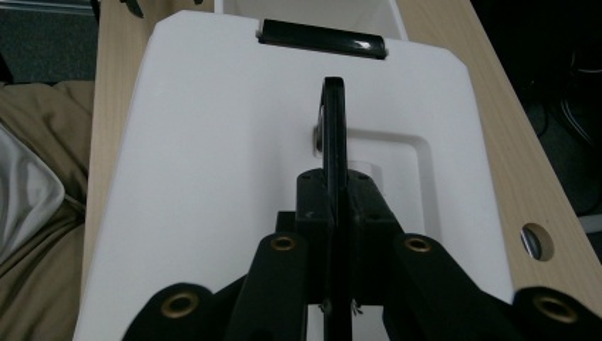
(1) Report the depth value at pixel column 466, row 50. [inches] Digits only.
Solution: 20
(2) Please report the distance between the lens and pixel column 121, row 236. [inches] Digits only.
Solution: 4
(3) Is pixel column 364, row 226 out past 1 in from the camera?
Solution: Yes.
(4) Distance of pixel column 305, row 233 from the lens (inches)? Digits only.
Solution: 3
